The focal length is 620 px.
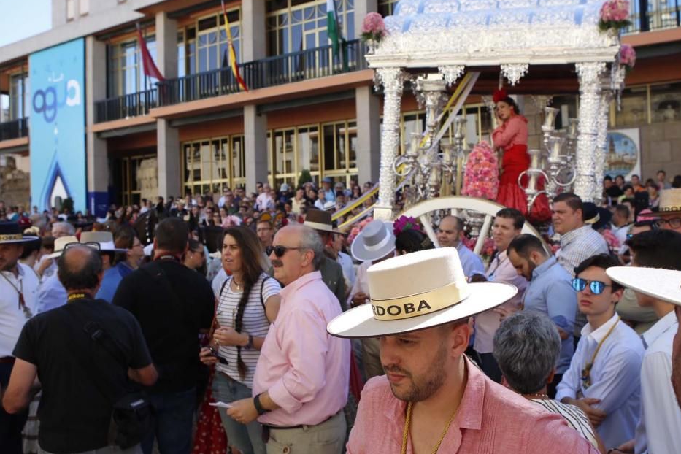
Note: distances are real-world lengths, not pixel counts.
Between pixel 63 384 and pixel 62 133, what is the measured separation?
2802cm

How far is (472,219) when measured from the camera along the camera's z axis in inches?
339

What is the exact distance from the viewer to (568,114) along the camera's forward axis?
1812 cm

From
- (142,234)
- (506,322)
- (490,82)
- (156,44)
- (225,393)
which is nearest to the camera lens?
(506,322)

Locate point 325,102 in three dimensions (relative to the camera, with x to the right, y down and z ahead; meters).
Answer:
(-0.51, -4.40, 21.95)

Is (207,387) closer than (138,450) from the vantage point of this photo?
No

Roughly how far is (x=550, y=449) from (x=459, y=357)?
373 mm

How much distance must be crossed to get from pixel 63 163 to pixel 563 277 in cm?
2817

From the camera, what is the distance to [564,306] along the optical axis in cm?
414

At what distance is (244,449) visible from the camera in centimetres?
407

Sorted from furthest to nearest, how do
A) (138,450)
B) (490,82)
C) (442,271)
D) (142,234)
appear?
(490,82) → (142,234) → (138,450) → (442,271)

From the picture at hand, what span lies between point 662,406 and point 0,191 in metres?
36.8

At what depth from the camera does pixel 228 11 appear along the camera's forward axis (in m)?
24.3

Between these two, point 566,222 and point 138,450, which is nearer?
point 138,450

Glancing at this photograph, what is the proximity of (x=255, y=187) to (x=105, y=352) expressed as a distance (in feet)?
61.1

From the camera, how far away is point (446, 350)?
187 cm

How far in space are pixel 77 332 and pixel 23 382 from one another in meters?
0.36

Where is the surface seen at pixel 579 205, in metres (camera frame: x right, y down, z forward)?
(2.12, -0.19, 5.42)

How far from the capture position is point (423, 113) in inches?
789

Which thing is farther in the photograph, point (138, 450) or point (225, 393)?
point (225, 393)

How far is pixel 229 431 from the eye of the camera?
406 centimetres

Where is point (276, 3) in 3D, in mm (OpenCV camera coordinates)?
(-2354, -8240, 22941)

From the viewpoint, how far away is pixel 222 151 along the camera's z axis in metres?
26.1
